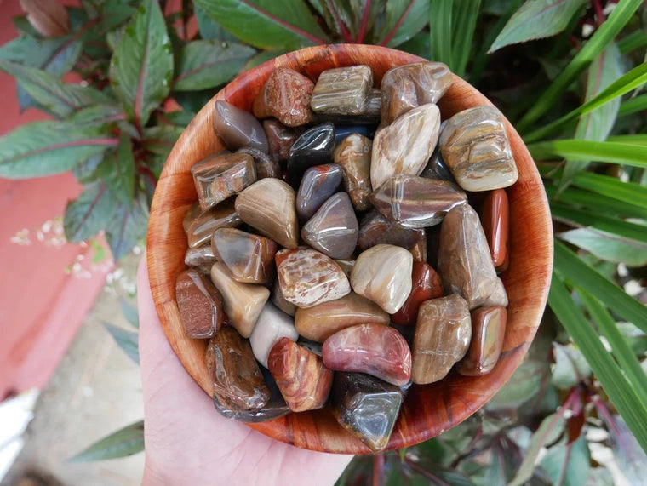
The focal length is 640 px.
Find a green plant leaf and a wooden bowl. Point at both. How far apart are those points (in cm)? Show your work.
Green plant leaf: pixel (208, 64), depth: about 32.9 cm
Wooden bowl: pixel (420, 399), depth: about 23.6 cm
Difference in the image plane: about 17.7 cm
Depth difference = 32.9 - 23.6 = 9.3 cm
Distance = sqrt(difference in the image plane^2 + depth difference^2) = sqrt(17.7^2 + 9.3^2) = 20.0 cm
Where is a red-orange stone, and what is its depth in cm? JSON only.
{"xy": [496, 226], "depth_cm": 23.3}
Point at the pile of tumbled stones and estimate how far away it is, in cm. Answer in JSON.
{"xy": [346, 246], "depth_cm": 23.8}
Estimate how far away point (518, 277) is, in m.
0.234
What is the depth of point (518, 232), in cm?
23.6
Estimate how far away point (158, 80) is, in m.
0.327
